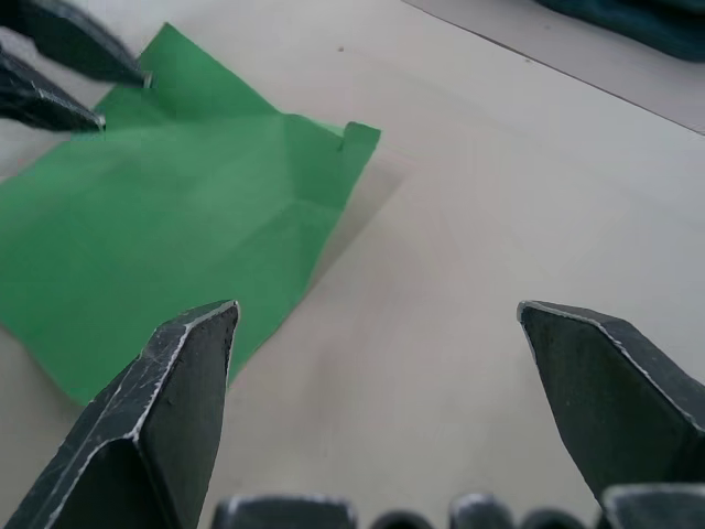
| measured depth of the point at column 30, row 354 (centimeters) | 17 |
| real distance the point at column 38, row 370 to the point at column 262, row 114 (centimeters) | 15 |
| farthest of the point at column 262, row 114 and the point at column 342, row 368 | point at column 262, row 114 |
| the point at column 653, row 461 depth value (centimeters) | 6 |
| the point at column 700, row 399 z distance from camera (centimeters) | 6 |
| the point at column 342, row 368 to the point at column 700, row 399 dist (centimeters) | 11 |
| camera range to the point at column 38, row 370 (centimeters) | 17 |
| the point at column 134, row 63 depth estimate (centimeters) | 18 |
